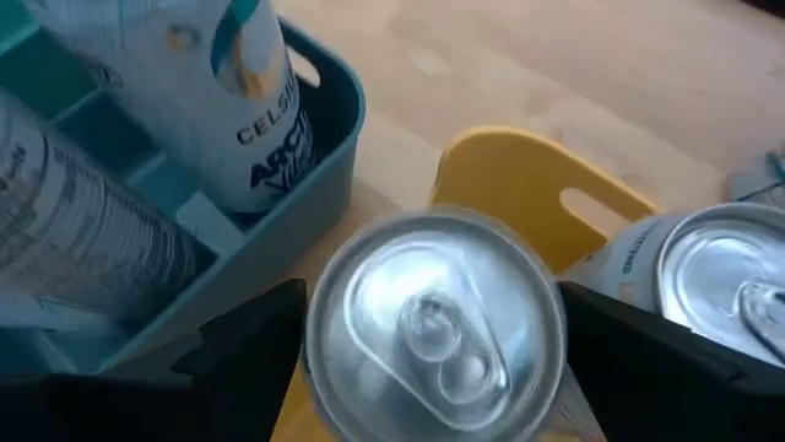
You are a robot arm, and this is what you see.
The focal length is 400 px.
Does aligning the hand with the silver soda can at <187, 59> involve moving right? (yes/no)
No.
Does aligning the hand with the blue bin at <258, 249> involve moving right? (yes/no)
No.
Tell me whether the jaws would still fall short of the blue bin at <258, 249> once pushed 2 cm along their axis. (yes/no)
Yes.
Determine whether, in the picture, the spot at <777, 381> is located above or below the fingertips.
In the picture, the spot at <777, 381> is below the fingertips.
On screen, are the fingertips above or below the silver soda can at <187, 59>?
In the frame, the fingertips are below the silver soda can at <187, 59>.
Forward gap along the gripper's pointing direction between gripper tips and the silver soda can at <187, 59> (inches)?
Estimated 0.5 in.
